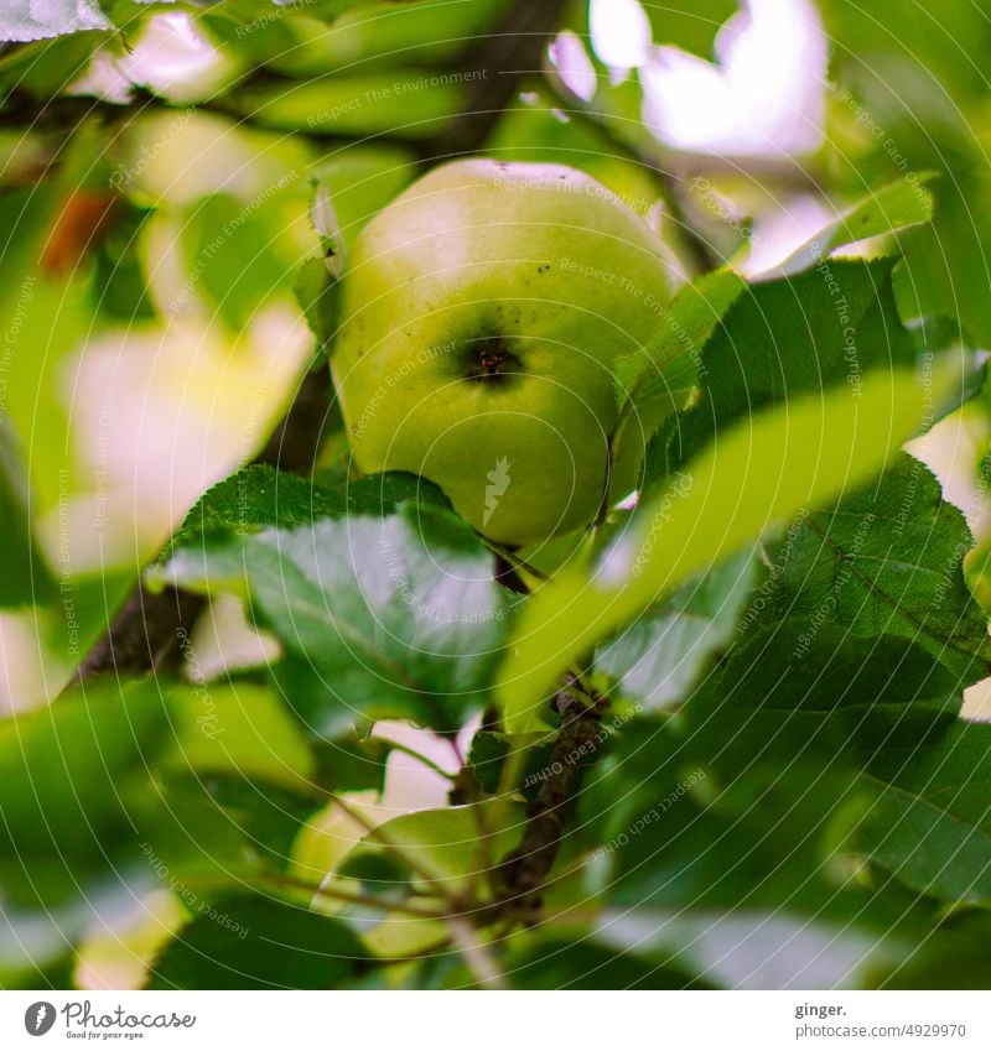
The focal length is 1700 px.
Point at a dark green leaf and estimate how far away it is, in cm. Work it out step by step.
Location: (260, 950)
Edges: (156, 960), (362, 947)
Apparent size = √((362 - 156)² + (960 - 947)²) = 206 px
True size ≈ 3.9 cm
Distance = focal length × true size / apparent size = 1700 × 3.9 / 206 = 32.2 cm
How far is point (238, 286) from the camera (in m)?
0.358
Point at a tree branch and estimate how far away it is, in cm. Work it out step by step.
Location: (550, 805)
Edges: (515, 914), (595, 696)
Apparent size = √((595 - 515)² + (914 - 696)²) = 232 px
True size ≈ 4.3 cm
Distance = focal length × true size / apparent size = 1700 × 4.3 / 232 = 31.5 cm
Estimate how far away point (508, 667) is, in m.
0.310
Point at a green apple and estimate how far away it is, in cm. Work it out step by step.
Location: (496, 341)
Edges: (477, 526), (518, 166)
Apparent size = √((518 - 477)² + (526 - 166)²) = 362 px
True size ≈ 6.4 cm
Distance = focal length × true size / apparent size = 1700 × 6.4 / 362 = 30.1 cm
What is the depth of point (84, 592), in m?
0.353
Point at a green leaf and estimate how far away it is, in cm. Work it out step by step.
Location: (710, 520)
Edges: (498, 687), (944, 379)
Apparent size = √((944 - 498)² + (687 - 379)²) = 542 px
True size ≈ 9.8 cm
Distance = focal length × true size / apparent size = 1700 × 9.8 / 542 = 30.7 cm
